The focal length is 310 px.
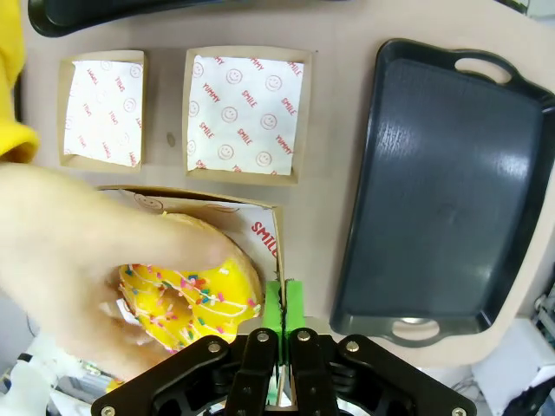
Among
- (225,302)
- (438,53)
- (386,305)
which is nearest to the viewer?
(225,302)

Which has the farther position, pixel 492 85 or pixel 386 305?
pixel 386 305

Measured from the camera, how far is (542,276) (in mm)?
1397

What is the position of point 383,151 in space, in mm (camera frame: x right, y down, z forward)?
(122, -74, 347)

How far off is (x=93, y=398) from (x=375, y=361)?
1.111m

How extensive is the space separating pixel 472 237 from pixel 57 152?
0.582 meters

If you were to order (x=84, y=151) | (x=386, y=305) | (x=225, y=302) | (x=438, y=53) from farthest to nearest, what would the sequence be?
(x=386, y=305), (x=84, y=151), (x=438, y=53), (x=225, y=302)

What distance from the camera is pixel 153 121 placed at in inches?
13.74

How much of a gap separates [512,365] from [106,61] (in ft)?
7.046

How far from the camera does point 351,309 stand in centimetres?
43.4

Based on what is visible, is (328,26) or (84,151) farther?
(84,151)

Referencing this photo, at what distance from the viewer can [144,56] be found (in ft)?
1.020

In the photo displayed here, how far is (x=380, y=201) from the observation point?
36.9 centimetres

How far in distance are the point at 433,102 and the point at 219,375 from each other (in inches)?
13.92

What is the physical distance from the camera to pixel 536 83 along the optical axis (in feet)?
0.978

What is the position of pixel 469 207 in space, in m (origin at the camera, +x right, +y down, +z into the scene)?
(0.256, -0.009, 0.369)

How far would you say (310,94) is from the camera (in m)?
0.332

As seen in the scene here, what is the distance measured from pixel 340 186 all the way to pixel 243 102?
5.94 inches

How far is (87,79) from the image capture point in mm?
323

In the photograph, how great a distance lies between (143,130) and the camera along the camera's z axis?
35.0 centimetres

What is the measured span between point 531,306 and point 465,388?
31.47 inches

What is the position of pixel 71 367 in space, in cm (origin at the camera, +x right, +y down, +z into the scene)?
(-53.0, 39.3, 61.1)

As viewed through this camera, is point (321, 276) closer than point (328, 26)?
No
